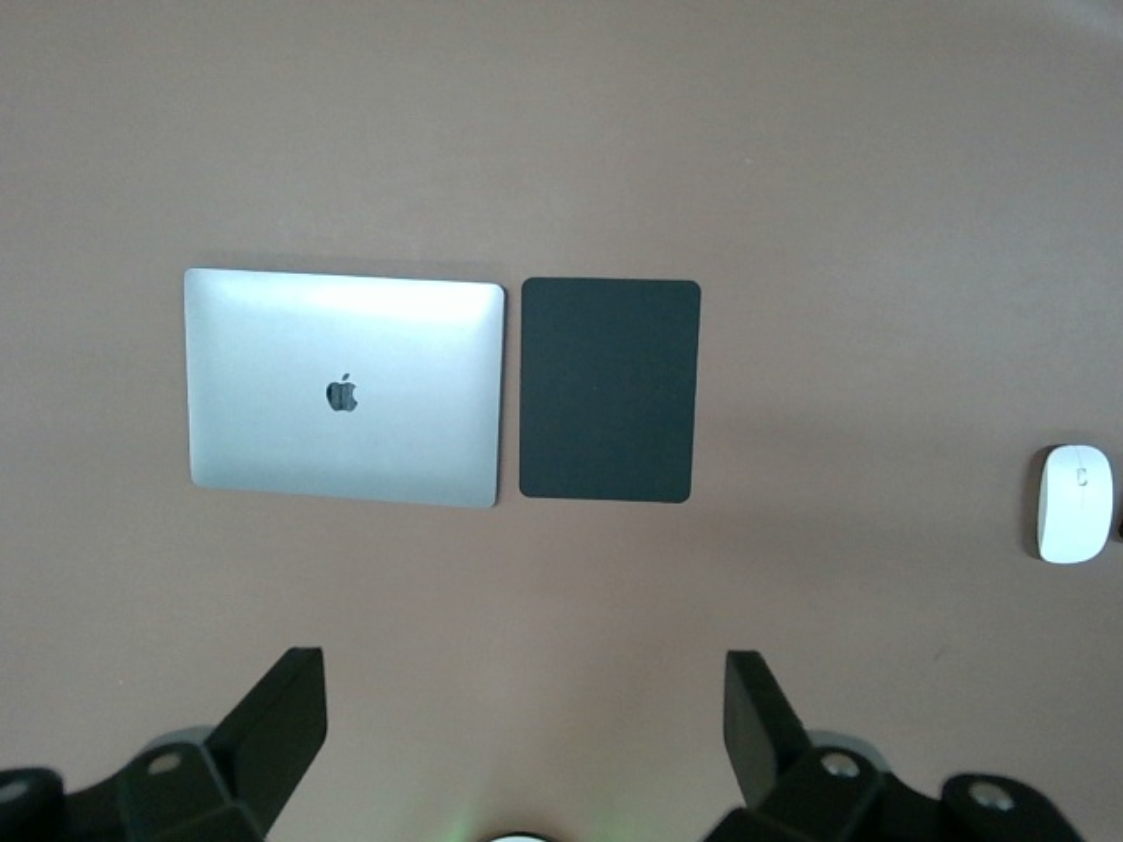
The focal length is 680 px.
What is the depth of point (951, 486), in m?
0.638
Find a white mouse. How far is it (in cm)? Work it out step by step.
Position in the image: (1071, 504)
Opposite edges: (1075, 444), (1075, 563)
Span in pixels = 563 - 444 = 119 px
Actual span: about 11.2 cm
Distance = focal length * actual span / span in pixels = 680 * 11.2 / 119 = 64.0 cm
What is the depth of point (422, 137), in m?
0.610
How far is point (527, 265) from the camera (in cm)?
62.4
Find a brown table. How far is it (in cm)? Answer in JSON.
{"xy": [562, 141], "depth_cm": 60.5}
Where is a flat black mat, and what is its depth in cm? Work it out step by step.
Position in the image: (607, 390)
Opposite edges: (603, 498), (611, 279)
Span in pixels = sqrt((611 - 603)^2 + (498 - 279)^2) = 219 px
Actual span: about 20.6 cm
Distance = focal length * actual span / span in pixels = 680 * 20.6 / 219 = 64.0 cm
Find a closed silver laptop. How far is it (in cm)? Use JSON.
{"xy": [343, 388], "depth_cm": 64.4}
